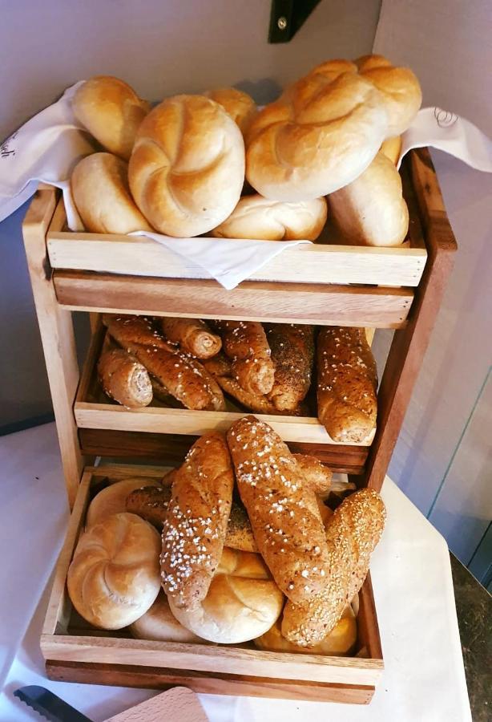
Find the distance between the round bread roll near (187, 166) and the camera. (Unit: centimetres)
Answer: About 82.0cm.
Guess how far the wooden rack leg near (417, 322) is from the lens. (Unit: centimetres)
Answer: Estimated at 88.8cm.
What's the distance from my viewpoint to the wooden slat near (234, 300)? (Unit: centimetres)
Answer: Depth: 88.0cm.
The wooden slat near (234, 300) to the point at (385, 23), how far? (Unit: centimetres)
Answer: 42.8cm
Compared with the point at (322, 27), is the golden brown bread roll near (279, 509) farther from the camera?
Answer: no
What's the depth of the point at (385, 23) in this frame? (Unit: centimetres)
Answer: Around 111.3cm.
